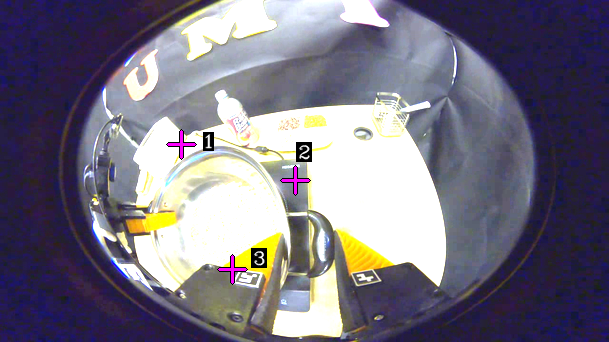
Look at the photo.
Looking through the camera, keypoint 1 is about 47.5 cm away.
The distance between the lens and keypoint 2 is 27.1 cm.
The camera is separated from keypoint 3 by 6.9 cm.
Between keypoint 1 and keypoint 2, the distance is 56.7 cm.
